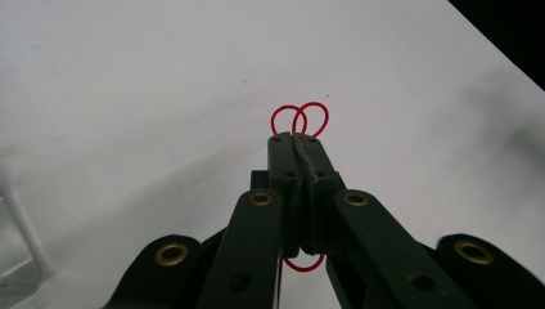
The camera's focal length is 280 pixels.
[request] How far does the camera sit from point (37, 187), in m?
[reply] 0.12
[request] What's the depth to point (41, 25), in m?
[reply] 0.16
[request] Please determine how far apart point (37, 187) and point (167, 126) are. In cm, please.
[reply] 6
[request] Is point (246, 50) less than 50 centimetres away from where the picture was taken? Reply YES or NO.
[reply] YES
